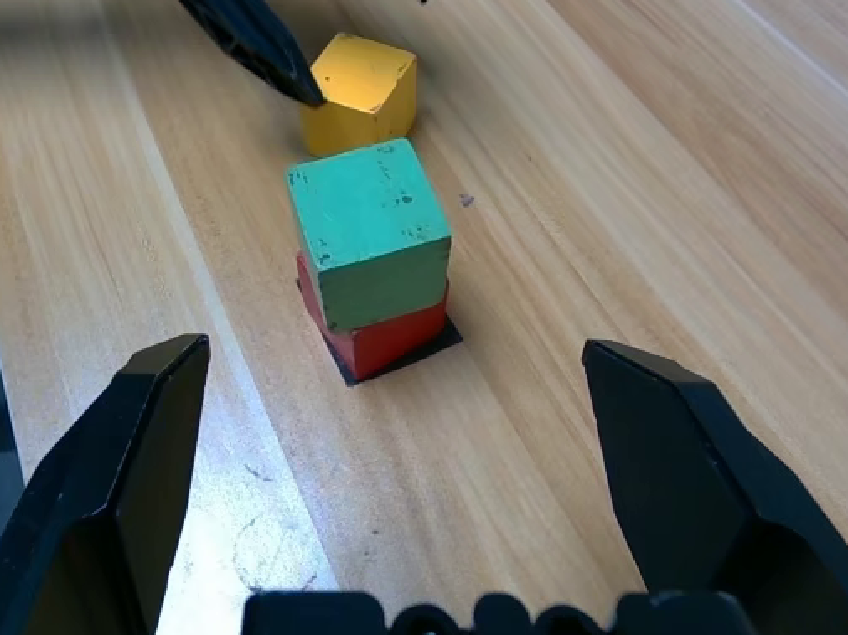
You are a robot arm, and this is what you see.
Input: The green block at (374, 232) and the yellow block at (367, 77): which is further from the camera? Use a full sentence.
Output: Of the green block at (374, 232) and the yellow block at (367, 77), the one farther from the camera is the yellow block.
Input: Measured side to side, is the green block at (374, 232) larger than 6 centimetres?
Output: No.
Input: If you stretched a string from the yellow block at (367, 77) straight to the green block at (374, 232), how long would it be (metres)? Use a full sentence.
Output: The yellow block at (367, 77) and the green block at (374, 232) sit about 0.110 metres from each other.
